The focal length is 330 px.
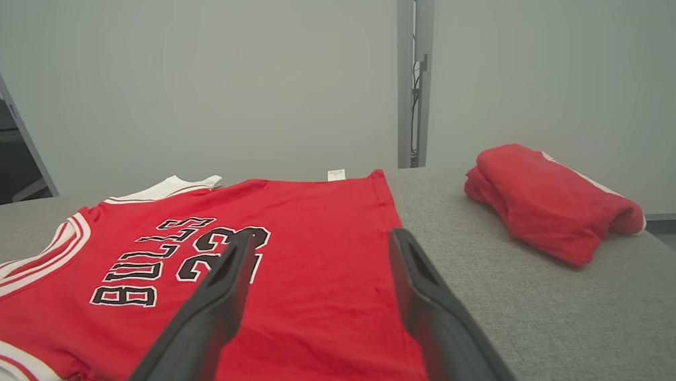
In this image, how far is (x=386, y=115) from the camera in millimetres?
785

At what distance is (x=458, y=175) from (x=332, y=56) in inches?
15.86

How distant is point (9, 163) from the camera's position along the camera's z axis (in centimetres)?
133.7

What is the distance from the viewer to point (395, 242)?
104 mm

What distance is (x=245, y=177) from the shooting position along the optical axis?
848mm

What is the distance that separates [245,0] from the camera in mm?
689

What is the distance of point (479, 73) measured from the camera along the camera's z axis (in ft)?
2.46

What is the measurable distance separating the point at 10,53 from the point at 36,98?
10.8cm

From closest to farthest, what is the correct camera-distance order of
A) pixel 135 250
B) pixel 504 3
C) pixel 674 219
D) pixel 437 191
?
pixel 135 250 → pixel 437 191 → pixel 504 3 → pixel 674 219

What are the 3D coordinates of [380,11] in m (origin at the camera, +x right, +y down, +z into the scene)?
(0.082, -0.358, 0.698)

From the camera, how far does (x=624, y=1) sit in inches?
26.84

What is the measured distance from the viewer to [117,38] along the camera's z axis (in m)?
0.72

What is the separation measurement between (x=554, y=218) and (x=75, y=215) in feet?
1.78

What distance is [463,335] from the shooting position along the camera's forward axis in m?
0.07

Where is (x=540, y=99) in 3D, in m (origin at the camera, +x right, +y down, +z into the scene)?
(0.441, -0.198, 0.767)

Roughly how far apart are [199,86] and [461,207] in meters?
0.64

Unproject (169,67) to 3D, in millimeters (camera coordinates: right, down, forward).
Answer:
(-381, -276, 745)

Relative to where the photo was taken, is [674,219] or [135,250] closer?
[135,250]

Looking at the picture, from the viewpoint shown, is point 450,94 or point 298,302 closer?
point 298,302

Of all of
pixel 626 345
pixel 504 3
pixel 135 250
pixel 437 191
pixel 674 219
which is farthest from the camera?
pixel 674 219

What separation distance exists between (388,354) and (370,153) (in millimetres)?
639

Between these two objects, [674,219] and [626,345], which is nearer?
[626,345]

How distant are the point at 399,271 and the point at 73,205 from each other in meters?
0.59
